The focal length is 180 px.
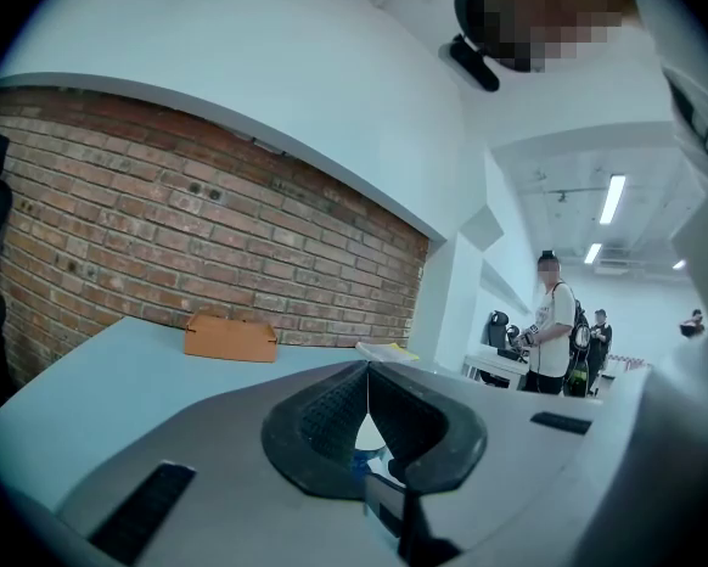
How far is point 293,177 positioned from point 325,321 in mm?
569

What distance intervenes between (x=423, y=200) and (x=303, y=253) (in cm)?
60.5

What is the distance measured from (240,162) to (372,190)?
0.49 m

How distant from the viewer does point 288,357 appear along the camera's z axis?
1.825 ft

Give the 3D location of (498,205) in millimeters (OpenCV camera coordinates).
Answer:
(870, -470, 875)

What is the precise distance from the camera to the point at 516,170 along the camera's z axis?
5.682ft

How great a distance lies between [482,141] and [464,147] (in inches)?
5.25

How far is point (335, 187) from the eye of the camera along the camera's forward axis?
2.274ft

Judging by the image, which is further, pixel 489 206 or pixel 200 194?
pixel 489 206

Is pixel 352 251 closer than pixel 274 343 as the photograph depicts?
No

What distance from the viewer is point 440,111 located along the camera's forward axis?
0.85 m

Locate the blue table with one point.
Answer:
(85, 383)

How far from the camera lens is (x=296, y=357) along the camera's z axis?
22.54 inches

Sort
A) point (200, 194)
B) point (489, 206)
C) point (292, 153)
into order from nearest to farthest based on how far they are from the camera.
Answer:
point (200, 194) → point (292, 153) → point (489, 206)

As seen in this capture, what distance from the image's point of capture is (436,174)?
0.83 metres

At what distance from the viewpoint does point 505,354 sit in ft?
3.58

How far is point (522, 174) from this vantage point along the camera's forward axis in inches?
68.72

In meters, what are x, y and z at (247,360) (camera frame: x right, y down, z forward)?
(-0.288, 0.210, 0.444)
